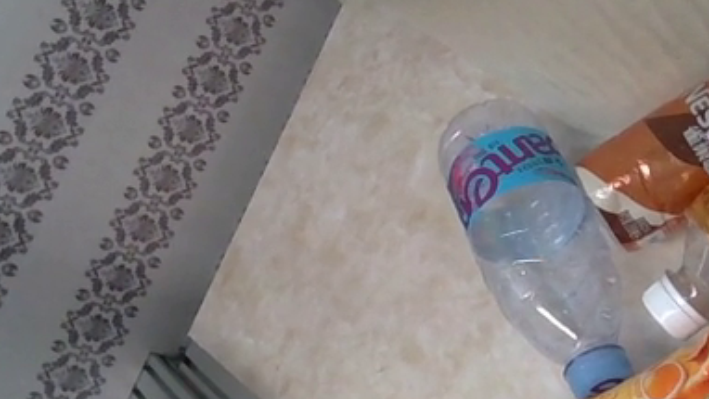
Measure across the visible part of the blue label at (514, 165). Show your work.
True size ≈ 6.6 cm
Edge pixels: (450, 191), (556, 150)
Size in pixels = √((556 - 450)² + (191 - 150)²) = 114 px
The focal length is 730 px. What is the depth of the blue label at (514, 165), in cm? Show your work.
Distance = focal length × true size / size in pixels = 730 × 6.6 / 114 = 42.3 cm
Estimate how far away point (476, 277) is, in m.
0.49
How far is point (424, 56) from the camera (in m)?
0.64
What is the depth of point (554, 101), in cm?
42.0
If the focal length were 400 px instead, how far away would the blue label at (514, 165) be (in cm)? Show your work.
Distance = focal length × true size / size in pixels = 400 × 6.6 / 114 = 23.2 cm
